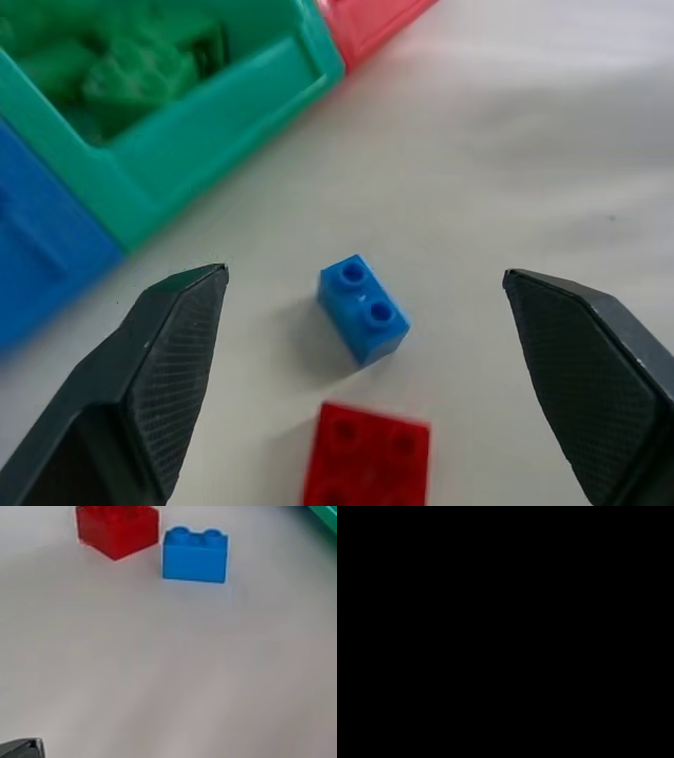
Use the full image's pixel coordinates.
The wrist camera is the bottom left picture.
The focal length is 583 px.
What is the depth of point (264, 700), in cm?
23.6
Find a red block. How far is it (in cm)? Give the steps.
Pixel: (116, 522)
Opposite edges: (77, 535), (158, 513)
Size in pixels = √((158 − 77)² + (535 − 513)²) = 84 px
Real size ≈ 4.5 cm
Distance = focal length × real size / size in pixels = 583 × 4.5 / 84 = 31.2 cm
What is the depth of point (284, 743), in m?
0.220
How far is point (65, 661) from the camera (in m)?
0.246
